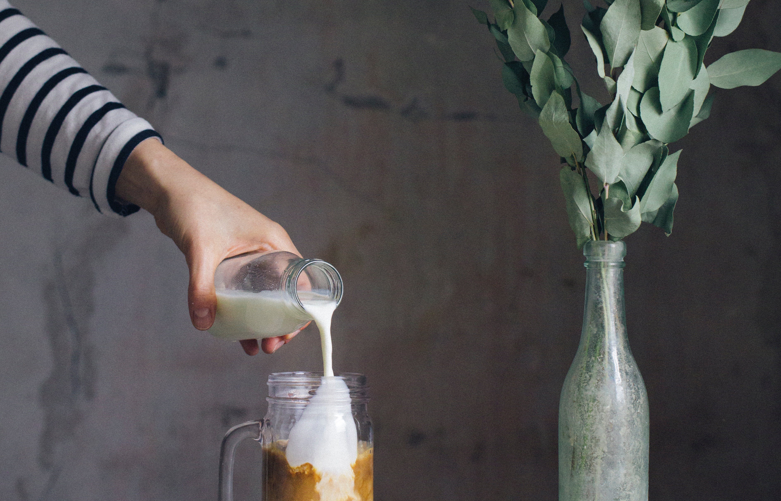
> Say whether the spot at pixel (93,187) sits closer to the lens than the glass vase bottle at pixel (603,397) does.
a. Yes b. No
b. No
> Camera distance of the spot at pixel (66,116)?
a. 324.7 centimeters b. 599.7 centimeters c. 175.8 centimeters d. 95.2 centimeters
d. 95.2 centimeters
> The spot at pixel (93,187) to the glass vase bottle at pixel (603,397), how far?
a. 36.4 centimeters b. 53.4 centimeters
b. 53.4 centimeters
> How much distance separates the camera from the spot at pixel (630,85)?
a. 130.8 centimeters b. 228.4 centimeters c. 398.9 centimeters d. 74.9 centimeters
d. 74.9 centimeters
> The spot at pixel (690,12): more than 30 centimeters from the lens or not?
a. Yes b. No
a. Yes
